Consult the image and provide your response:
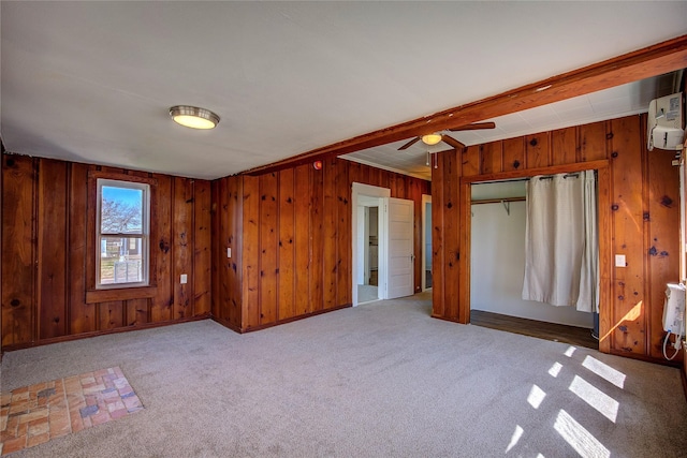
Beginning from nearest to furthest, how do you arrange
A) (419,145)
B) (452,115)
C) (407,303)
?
(452,115), (419,145), (407,303)

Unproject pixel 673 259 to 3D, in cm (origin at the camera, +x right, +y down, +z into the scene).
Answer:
(325, 30, 312)

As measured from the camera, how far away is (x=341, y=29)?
4.16 ft

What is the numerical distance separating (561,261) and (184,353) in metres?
4.70

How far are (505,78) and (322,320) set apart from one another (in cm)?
399

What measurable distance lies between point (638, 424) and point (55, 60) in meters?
4.04

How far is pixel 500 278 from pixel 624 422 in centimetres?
303

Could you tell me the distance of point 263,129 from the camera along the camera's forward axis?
2490 mm

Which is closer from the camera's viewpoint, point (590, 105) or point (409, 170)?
point (590, 105)

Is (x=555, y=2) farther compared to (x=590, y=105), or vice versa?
(x=590, y=105)

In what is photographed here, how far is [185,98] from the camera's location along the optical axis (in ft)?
6.30

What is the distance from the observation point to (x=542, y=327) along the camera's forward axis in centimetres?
441

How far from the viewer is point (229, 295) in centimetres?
459

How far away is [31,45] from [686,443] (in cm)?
412

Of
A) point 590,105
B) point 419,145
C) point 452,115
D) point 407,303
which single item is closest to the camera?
point 452,115

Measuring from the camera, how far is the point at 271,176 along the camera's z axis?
15.1 ft

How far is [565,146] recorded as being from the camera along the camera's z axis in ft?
12.3

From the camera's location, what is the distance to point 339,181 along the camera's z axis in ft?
18.1

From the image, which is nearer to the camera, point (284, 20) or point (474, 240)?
point (284, 20)

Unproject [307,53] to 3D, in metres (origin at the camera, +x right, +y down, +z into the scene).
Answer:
(-0.16, -0.79, 1.43)

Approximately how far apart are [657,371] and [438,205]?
2.94 metres

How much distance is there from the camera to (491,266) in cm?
520

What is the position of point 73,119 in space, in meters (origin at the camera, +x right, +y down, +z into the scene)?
(-1.99, -0.81, 2.34)
